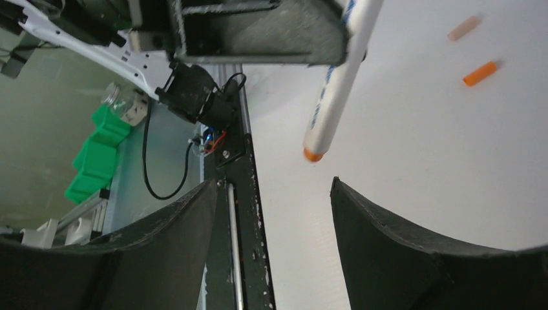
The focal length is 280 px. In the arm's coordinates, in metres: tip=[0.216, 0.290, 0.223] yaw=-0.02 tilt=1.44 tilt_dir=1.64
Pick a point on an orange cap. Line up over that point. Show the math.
Orange cap: at (313, 156)
Where the gripper would land: (389, 249)
Offset right in the image ≈ 0.030 m, ignoring height (the point only appears left of the landing spot because of the viewpoint)
Offset up in the image ≈ 0.003 m
Image right, in the arm's axes = (cos(yaw), sin(yaw)) = (cos(-0.02), sin(-0.02)) = (1.000, -0.020)
Image up, in the arm's axes = (-sin(yaw), cos(yaw)) = (0.020, 1.000)
Move = offset right * image right + offset up * image up = 0.030 * (1.000, -0.020) + 0.003 * (0.020, 1.000) = (0.030, 0.002) m
Target = tip + move = (0.216, 0.290) + (0.030, 0.002) = (0.246, 0.292) m
Distance to move = sqrt(0.030^2 + 0.002^2) = 0.030 m
Lined up already (within 0.02 m)? 0.030 >= 0.02, so no
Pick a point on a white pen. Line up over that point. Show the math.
White pen: at (360, 13)
Where the gripper would land: (389, 249)
Offset right in the image ≈ 0.071 m, ignoring height (the point only appears left of the landing spot because of the viewpoint)
Offset up in the image ≈ 0.032 m
Image right, in the arm's axes = (cos(yaw), sin(yaw)) = (cos(-0.02), sin(-0.02)) = (1.000, -0.020)
Image up, in the arm's axes = (-sin(yaw), cos(yaw)) = (0.020, 1.000)
Move = offset right * image right + offset up * image up = 0.071 * (1.000, -0.020) + 0.032 * (0.020, 1.000) = (0.072, 0.031) m
Target = tip + move = (0.216, 0.290) + (0.072, 0.031) = (0.288, 0.321) m
Distance to move = sqrt(0.072^2 + 0.031^2) = 0.078 m
Lined up already (within 0.02 m)? 0.078 >= 0.02, so no
